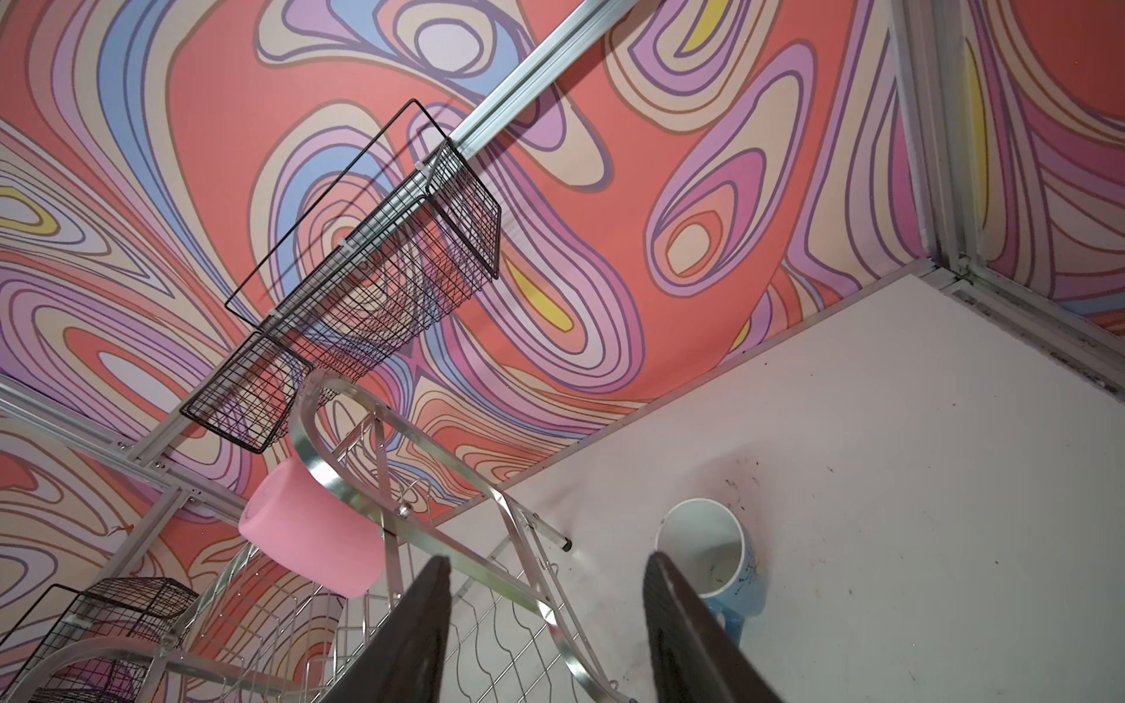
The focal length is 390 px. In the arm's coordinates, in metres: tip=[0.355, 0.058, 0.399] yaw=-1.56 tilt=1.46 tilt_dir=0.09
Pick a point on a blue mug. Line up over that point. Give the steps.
Blue mug: at (712, 560)
Going straight down, the gripper lands: below the image
Gap right in the image ≈ -0.039 m
Gap up in the image ≈ 0.171 m
Image right, in the arm's axes = (cos(yaw), sin(yaw)) = (cos(-1.56), sin(-1.56)) = (0.011, -1.000)
Image up, in the arm's axes = (-sin(yaw), cos(yaw)) = (1.000, 0.011)
Move = gap right * image right + gap up * image up = -0.039 * (0.011, -1.000) + 0.171 * (1.000, 0.011) = (0.171, 0.041) m
New position = tip + move = (0.355, 0.058) + (0.171, 0.041) = (0.526, 0.099) m
Length of the move = sqrt(0.171^2 + 0.041^2) = 0.176 m
Already lined up (within 0.02 m)? 0.176 >= 0.02, so no
